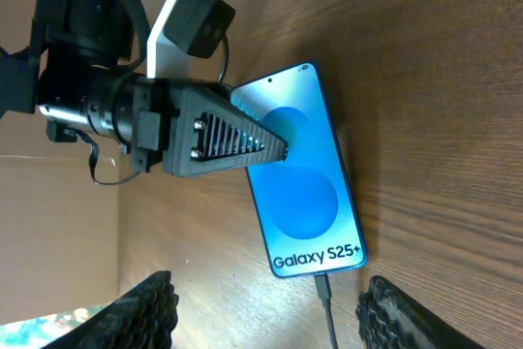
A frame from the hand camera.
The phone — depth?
9.4 inches
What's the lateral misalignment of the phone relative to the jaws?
0.8 inches to the right
